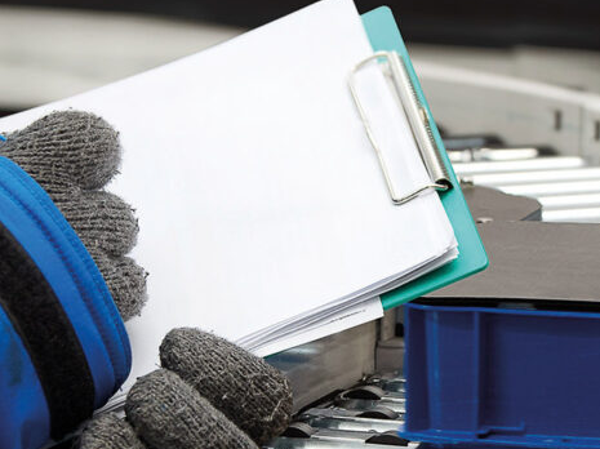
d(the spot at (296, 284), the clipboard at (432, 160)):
0.11m
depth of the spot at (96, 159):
1.58m
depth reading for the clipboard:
1.58m
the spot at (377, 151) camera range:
1.60m
